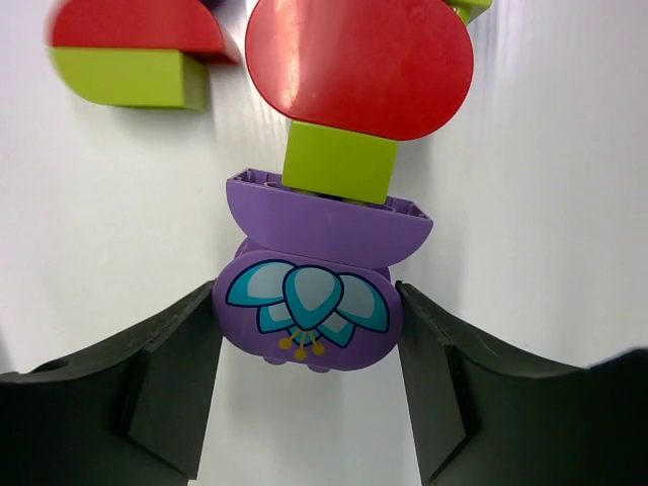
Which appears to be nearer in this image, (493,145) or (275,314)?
(275,314)

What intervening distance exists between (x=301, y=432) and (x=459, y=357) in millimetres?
170

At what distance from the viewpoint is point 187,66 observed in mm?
150

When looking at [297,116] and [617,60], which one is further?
[617,60]

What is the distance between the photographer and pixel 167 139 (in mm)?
180

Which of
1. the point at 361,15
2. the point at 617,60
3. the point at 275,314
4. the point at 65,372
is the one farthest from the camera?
the point at 617,60

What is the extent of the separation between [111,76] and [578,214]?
21.1cm

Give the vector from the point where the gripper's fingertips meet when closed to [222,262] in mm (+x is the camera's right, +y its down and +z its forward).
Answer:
(-45, -9, 46)

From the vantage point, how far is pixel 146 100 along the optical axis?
0.148 m

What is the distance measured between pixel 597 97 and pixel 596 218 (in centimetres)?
5.6

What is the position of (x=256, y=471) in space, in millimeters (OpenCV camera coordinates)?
(-41, 132, 228)

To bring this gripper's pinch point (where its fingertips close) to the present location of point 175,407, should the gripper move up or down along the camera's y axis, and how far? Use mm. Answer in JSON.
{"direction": "down", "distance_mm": 23}

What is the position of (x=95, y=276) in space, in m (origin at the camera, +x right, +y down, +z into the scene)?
(-0.116, 0.017, 0.197)

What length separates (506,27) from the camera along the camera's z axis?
0.552ft

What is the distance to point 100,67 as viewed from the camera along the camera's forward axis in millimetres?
144

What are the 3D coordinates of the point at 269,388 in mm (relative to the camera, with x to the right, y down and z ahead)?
(-31, 78, 214)

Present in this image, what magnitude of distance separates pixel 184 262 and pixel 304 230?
0.099 m

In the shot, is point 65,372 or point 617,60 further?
point 617,60

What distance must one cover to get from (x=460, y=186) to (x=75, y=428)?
0.558ft

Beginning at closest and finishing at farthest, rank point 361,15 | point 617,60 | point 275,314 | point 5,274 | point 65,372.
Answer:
point 65,372 → point 361,15 → point 275,314 → point 617,60 → point 5,274

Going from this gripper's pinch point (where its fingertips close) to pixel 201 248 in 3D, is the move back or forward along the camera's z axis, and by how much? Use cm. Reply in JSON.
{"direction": "forward", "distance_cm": 4.4}

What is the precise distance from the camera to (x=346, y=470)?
0.228 m

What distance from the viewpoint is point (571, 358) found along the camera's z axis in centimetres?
21.0

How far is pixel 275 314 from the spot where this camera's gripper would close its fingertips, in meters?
0.024

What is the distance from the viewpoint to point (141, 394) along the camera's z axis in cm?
8.1

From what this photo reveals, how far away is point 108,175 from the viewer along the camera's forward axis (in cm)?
18.4

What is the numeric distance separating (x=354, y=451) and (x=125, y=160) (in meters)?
0.196
